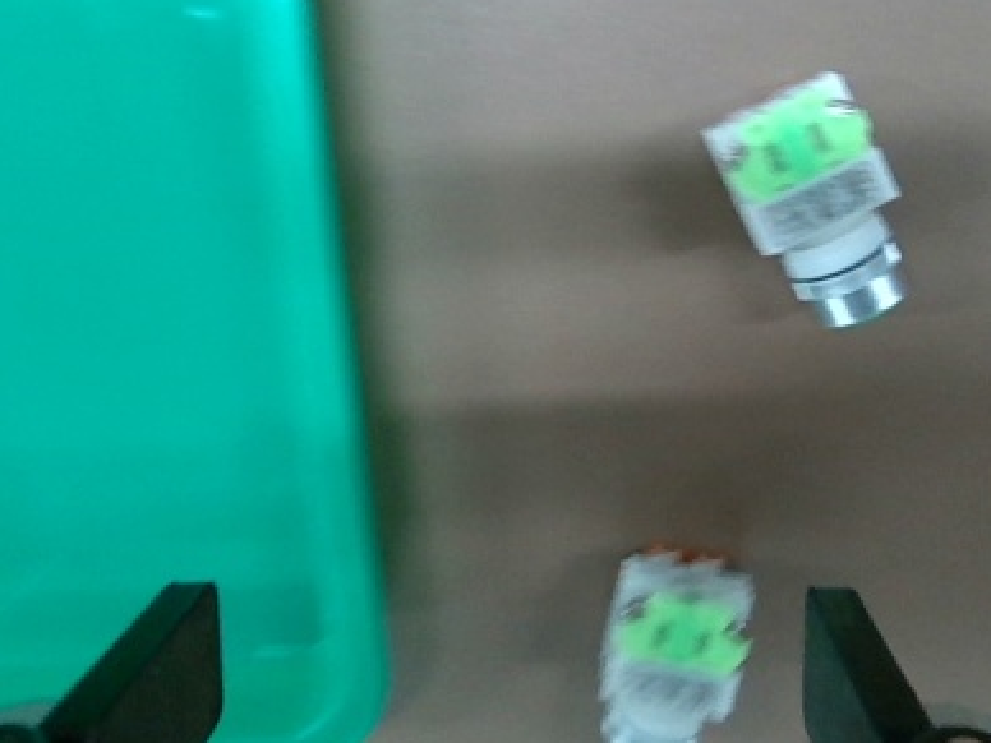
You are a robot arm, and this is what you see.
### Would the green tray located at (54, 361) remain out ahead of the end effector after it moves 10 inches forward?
No.

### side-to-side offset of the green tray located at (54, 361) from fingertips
Estimate: 15.2 centimeters left.

